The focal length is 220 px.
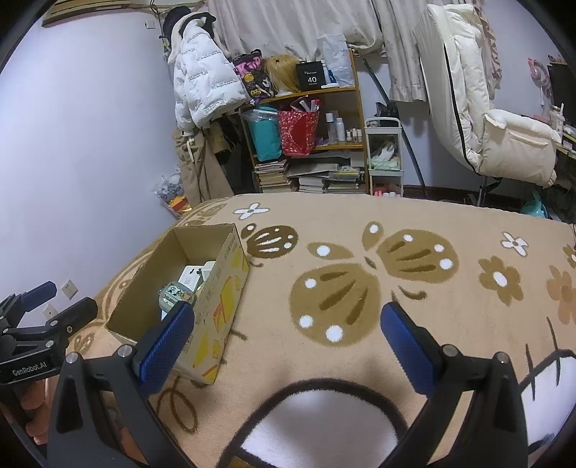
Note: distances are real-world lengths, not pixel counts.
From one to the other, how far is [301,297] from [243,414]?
208 millimetres

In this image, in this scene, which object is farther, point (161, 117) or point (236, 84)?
point (161, 117)

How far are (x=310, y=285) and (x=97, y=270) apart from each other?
1.30 metres

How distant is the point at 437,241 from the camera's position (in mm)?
377

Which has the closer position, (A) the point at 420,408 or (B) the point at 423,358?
(B) the point at 423,358

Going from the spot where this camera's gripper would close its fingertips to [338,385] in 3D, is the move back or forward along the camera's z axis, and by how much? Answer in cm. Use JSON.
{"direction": "forward", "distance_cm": 9.8}

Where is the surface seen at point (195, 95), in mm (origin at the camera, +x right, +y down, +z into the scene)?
(-427, -677, 819)

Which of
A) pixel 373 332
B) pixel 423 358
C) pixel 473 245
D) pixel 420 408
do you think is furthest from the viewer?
pixel 473 245

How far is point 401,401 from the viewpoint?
0.604 ft

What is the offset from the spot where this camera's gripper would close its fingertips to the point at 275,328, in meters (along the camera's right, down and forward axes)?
(-0.018, 0.099, 0.190)

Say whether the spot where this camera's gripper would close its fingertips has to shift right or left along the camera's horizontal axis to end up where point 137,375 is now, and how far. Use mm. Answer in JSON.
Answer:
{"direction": "left", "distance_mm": 54}

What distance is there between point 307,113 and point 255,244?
0.82 metres

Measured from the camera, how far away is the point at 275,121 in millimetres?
1080

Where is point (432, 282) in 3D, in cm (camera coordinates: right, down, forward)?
(24.4, 7.2, 30.8)

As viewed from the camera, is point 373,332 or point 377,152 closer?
point 373,332

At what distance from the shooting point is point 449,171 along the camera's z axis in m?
1.15

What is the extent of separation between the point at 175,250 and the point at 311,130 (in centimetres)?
93.9

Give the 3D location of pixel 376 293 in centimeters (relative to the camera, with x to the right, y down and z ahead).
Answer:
(14.3, 8.7, 32.9)

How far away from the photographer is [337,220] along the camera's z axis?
1.679 ft

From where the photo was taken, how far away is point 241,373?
264mm

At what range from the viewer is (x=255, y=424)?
0.656 ft

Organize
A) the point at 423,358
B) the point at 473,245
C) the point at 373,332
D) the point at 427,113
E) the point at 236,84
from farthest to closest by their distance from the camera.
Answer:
1. the point at 427,113
2. the point at 236,84
3. the point at 473,245
4. the point at 373,332
5. the point at 423,358

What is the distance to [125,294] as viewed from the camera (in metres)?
0.27

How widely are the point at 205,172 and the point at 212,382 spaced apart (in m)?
1.28

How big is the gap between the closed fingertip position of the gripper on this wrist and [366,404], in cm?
19.7

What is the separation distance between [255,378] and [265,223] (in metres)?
0.38

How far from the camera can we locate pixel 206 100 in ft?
2.71
